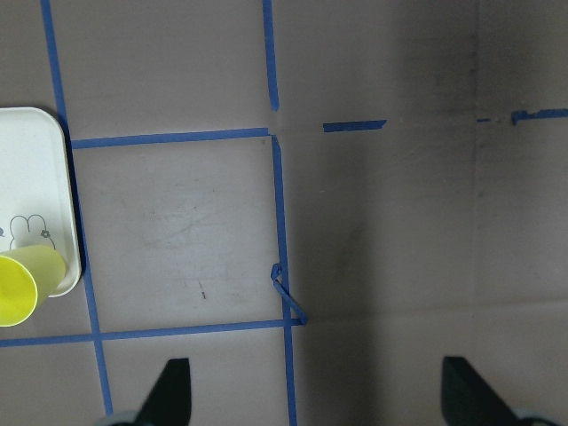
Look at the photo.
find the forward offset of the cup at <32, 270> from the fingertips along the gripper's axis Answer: About 259 mm
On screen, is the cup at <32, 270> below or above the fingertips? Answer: Above
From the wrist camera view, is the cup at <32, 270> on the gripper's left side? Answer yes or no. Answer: Yes
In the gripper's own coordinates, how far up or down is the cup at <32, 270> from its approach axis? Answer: Down 27 mm
